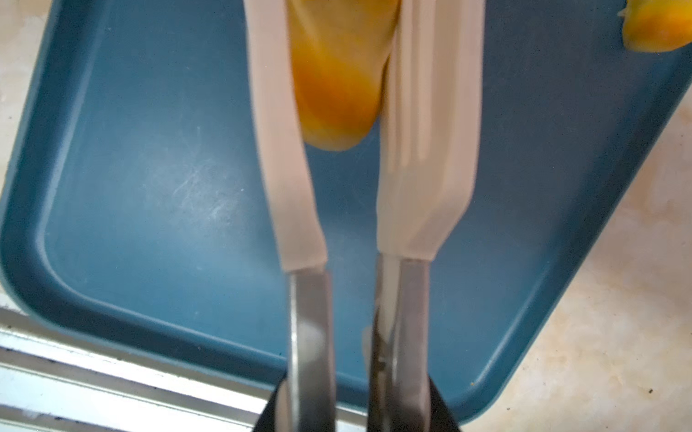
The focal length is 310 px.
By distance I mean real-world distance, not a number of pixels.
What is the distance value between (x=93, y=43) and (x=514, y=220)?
211 millimetres

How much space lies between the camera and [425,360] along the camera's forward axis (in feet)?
0.21

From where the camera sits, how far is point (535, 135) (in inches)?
6.31

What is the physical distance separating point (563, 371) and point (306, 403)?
0.800 feet

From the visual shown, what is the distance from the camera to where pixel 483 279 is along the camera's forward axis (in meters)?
0.18

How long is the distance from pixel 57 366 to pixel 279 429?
0.16 meters

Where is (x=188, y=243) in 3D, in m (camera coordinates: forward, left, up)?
(0.146, 0.073, -0.012)

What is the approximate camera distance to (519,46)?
14.5 centimetres

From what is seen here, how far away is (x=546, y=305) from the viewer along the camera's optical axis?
188mm

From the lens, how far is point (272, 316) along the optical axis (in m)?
0.17

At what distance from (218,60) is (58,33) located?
5.3 centimetres

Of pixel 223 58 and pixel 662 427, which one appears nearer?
pixel 223 58

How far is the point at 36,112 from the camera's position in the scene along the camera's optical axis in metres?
0.12

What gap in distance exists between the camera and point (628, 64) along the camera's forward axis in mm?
157

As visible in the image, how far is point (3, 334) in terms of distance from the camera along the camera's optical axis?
148 millimetres

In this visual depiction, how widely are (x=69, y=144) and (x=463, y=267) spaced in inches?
7.69

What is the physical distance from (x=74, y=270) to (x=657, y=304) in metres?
0.36

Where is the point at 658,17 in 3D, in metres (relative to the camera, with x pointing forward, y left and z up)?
(0.136, -0.144, 0.086)

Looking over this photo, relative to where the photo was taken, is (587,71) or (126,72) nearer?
(126,72)

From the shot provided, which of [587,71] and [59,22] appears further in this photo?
[587,71]

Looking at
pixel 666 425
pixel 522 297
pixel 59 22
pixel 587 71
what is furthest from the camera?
pixel 666 425

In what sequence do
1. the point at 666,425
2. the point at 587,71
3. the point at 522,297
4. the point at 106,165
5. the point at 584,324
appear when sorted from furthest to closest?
the point at 666,425 → the point at 584,324 → the point at 522,297 → the point at 587,71 → the point at 106,165

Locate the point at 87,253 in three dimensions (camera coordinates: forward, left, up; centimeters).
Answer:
(14.0, 11.6, -1.5)
